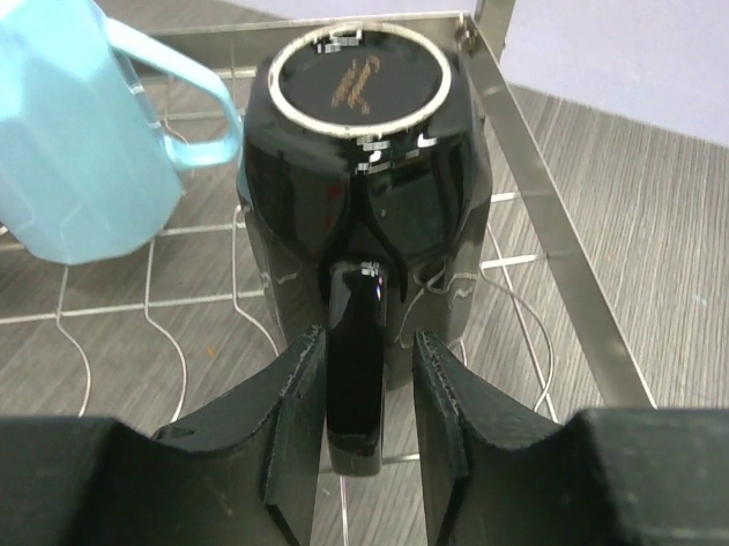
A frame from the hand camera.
Q1. If tape were laid horizontally from the left edge of the picture, which would it reach using less tape, the black cup at (365,185) or the light blue cup at (15,87)?
A1. The light blue cup.

Q2. To push the light blue cup at (15,87) toward the black cup at (365,185), which side of the light blue cup at (15,87) does my hand go on, left or right, from the camera's view?
A2. Left.

